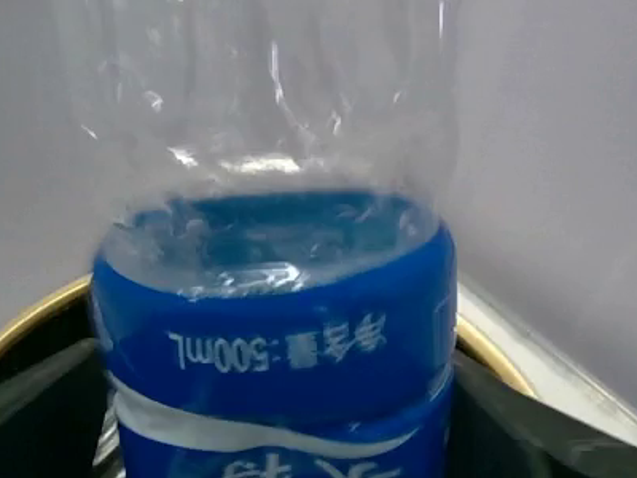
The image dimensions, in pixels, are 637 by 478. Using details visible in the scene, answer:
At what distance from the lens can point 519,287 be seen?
2.182ft

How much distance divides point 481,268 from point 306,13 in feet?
1.12

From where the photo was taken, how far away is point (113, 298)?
106mm

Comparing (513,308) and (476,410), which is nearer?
(476,410)

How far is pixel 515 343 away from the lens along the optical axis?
60.8cm

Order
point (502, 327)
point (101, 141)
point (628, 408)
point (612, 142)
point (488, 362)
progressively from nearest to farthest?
point (488, 362) < point (101, 141) < point (612, 142) < point (628, 408) < point (502, 327)

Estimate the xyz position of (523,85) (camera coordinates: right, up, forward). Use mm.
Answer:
(185, 138, 587)

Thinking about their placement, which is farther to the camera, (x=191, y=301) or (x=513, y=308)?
(x=513, y=308)

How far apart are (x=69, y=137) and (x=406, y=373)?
1.258 feet

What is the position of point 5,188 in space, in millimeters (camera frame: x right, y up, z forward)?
(-214, 35, 420)

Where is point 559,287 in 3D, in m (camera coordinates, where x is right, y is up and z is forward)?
(0.237, -0.049, 0.625)

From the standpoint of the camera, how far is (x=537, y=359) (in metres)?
0.59

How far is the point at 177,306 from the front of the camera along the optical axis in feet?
0.33

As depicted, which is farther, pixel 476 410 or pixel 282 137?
pixel 282 137

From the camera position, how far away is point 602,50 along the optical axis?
519mm

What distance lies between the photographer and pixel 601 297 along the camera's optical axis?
592mm

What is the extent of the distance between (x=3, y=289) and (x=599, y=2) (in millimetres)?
511

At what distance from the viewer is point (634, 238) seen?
1.802 feet

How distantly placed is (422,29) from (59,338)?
1.547 feet

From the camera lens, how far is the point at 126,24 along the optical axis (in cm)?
41.4

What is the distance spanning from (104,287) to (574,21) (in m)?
0.52

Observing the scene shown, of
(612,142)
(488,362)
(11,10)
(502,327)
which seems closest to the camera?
(488,362)

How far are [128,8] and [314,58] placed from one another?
0.555 feet
